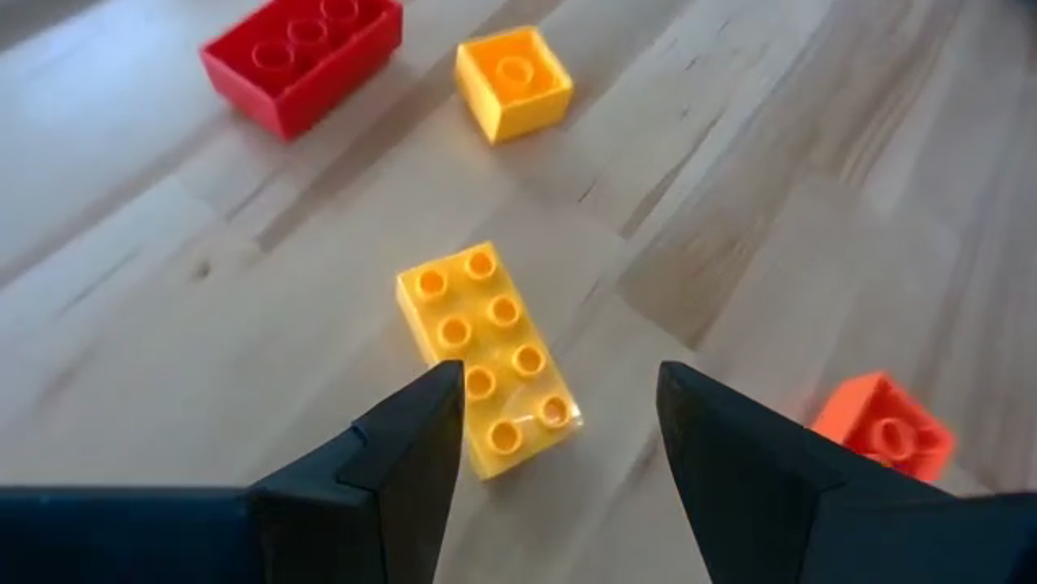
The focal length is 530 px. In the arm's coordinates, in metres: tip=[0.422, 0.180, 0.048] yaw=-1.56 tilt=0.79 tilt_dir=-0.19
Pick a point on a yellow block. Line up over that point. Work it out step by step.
Yellow block: pixel (491, 357)
Going straight down, the gripper lands at: (529, 426)
Gap right in the image ≈ -0.012 m
Gap up in the image ≈ 0.019 m
Image right, in the arm's axes = (cos(yaw), sin(yaw)) = (cos(-1.56), sin(-1.56)) = (0.011, -1.000)
Image up, in the arm's axes = (-sin(yaw), cos(yaw)) = (1.000, 0.011)
Move = gap right * image right + gap up * image up = -0.012 * (0.011, -1.000) + 0.019 * (1.000, 0.011) = (0.019, 0.012) m
Target = tip + move = (0.422, 0.180) + (0.019, 0.012) = (0.441, 0.192) m
Distance to move = sqrt(0.019^2 + 0.012^2) = 0.022 m
Already lined up (within 0.02 m)? 0.022 >= 0.02, so no
